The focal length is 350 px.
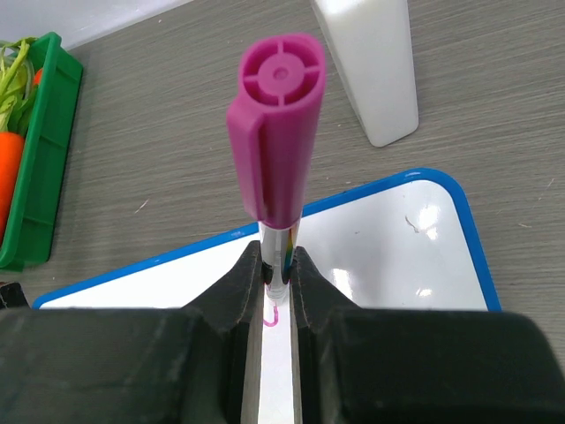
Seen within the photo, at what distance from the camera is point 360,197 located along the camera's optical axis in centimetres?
17.8

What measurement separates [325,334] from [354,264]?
14.1 centimetres

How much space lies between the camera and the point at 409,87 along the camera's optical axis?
25.2 centimetres

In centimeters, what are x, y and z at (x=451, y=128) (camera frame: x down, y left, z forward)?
(-7.3, -14.7, 30.2)

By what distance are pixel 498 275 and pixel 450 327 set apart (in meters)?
0.266

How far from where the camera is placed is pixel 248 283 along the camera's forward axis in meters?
0.098

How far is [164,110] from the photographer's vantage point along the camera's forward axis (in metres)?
0.461

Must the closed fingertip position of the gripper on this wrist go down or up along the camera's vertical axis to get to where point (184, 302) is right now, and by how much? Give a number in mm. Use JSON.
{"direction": "down", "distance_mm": 37}

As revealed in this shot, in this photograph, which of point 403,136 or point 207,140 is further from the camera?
point 207,140

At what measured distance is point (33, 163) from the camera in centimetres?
45.2

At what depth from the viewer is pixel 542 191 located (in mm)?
260

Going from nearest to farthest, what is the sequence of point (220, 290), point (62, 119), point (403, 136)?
1. point (220, 290)
2. point (403, 136)
3. point (62, 119)

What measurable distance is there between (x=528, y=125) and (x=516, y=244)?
100 mm

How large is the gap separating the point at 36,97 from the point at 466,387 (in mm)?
607

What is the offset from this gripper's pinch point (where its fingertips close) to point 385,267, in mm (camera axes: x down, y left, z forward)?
(10, -54, 26)

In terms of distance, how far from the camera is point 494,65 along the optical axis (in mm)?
304

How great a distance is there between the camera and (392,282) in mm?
173

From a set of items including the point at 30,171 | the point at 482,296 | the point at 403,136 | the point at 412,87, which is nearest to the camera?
the point at 482,296

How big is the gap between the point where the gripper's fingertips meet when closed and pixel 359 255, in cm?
5.2

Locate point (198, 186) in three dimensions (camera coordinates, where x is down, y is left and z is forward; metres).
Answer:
(-0.028, 0.098, 0.397)

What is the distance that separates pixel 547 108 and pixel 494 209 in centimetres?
9.5

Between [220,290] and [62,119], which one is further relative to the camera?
[62,119]

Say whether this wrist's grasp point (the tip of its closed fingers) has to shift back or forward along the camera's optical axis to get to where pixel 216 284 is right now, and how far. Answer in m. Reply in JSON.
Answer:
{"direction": "back", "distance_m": 0.052}

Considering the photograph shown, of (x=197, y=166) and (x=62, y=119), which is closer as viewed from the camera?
(x=197, y=166)

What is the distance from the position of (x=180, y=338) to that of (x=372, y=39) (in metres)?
0.215

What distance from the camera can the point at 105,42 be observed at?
0.577m

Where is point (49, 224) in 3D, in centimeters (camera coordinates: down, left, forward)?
(1.8, 31.7, 46.4)
